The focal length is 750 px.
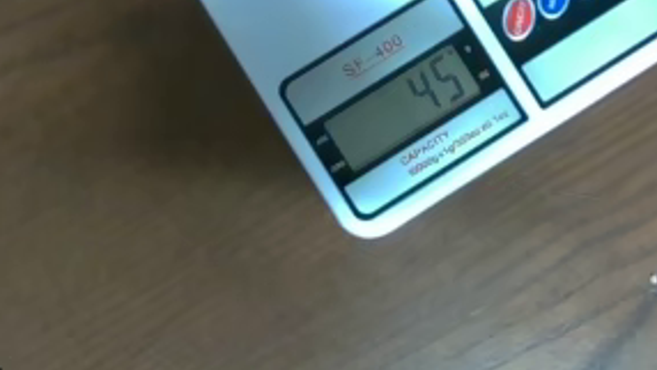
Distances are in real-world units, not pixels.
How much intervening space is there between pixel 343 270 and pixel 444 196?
0.145 feet

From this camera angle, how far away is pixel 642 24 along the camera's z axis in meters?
0.249

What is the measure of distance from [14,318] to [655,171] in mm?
235

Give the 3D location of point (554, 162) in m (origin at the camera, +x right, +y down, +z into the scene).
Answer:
(0.081, -0.008, 0.263)

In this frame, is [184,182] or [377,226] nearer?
[377,226]

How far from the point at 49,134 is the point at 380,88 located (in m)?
0.125

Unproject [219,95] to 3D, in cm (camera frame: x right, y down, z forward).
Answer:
(-3.9, -3.3, 27.8)

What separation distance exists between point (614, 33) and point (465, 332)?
0.380 feet

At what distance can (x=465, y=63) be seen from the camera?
25.2 cm

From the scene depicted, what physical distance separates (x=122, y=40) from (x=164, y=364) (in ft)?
0.393

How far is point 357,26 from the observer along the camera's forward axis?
0.253 m

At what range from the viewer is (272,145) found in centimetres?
27.4

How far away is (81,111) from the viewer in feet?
0.927

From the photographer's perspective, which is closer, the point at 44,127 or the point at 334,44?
the point at 334,44

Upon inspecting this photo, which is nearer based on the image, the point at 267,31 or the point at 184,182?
the point at 267,31

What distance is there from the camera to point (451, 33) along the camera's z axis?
25.2 cm

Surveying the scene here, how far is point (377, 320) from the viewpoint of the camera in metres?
0.263

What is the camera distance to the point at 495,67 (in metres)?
0.251

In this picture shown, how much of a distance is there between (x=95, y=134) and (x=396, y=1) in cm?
12.1

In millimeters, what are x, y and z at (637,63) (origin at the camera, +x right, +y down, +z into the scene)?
(107, -42, 249)

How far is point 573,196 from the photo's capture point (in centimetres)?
26.0
